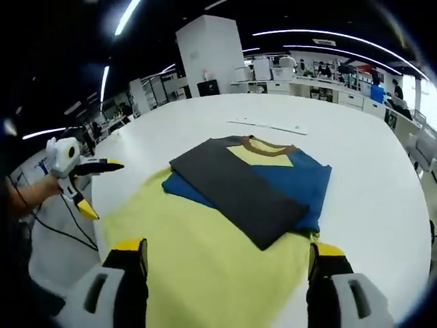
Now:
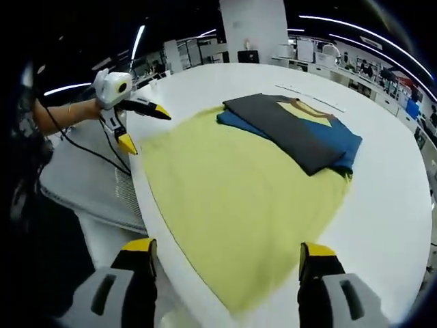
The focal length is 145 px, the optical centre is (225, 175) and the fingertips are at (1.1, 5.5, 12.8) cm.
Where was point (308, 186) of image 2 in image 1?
[264, 264]
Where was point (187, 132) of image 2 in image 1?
[137, 207]
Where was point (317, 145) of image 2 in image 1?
[272, 205]
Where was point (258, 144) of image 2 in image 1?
[206, 216]
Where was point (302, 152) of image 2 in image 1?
[252, 222]
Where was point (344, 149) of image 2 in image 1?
[308, 197]
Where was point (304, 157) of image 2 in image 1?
[255, 229]
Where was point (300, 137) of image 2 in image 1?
[251, 197]
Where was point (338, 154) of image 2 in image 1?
[299, 212]
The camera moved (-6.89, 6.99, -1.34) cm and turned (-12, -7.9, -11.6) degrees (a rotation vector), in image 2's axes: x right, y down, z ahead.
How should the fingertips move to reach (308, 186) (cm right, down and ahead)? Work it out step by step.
Same point in image 1: (264, 264)
Lens distortion: too large to triangulate
Depth ≈ 17.4 cm
Right of the camera ≈ 11.4 cm
Down from the camera ≈ 1.5 cm
From the fingertips = (right, down, depth) - fingertips = (11.4, 1.5, 17.4) - (1.1, 5.5, 12.8) = (10.3, -4.0, 4.6) cm
Between the fingers? no
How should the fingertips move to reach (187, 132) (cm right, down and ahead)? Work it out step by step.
Same point in image 1: (137, 207)
Lens distortion: too large to triangulate
Depth ≈ 30.1 cm
Right of the camera ≈ -8.5 cm
Down from the camera ≈ -9.4 cm
From the fingertips = (right, down, depth) - fingertips = (-8.5, -9.4, 30.1) - (1.1, 5.5, 12.8) = (-9.6, -14.9, 17.3) cm
Between the fingers? no
